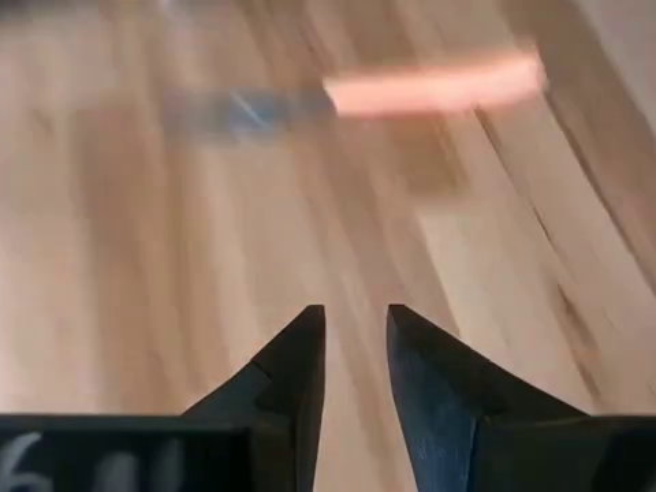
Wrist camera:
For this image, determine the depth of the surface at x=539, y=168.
8.9 inches.
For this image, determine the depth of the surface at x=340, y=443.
7.5 inches.
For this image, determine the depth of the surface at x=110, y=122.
9.7 inches.
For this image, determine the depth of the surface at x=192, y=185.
9.1 inches.
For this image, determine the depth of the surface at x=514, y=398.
2.5 inches.
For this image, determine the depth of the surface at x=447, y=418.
2.7 inches.
